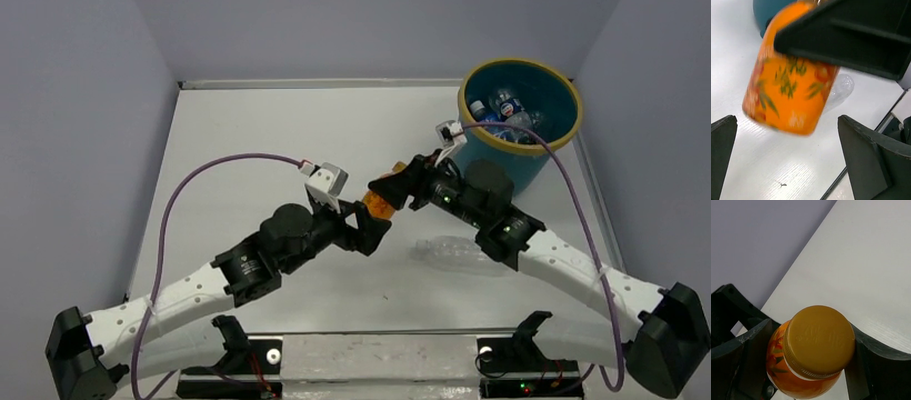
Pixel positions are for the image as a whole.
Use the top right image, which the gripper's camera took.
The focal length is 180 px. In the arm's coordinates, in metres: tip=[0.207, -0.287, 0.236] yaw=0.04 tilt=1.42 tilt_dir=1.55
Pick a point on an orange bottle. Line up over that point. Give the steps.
Orange bottle: at (788, 87)
Going straight down, the gripper lands at: (787, 118)
Error right in the image ≈ -0.012 m
Error up in the image ≈ 0.008 m
Image right, in the arm's axes = (cos(yaw), sin(yaw)) = (cos(0.04), sin(0.04)) = (0.999, 0.040)
Image up, in the arm's axes = (-sin(yaw), cos(yaw)) = (-0.040, 0.999)
Move = error right × image right + error up × image up = -0.012 × (0.999, 0.040) + 0.008 × (-0.040, 0.999) = (-0.012, 0.008) m
Goal = tip + move = (0.207, -0.287) + (-0.012, 0.008) = (0.195, -0.279) m
Distance to move = √((-0.012)² + 0.008²) = 0.014 m
Lined up to begin with (within 0.02 m)? 0.014 < 0.02, so yes
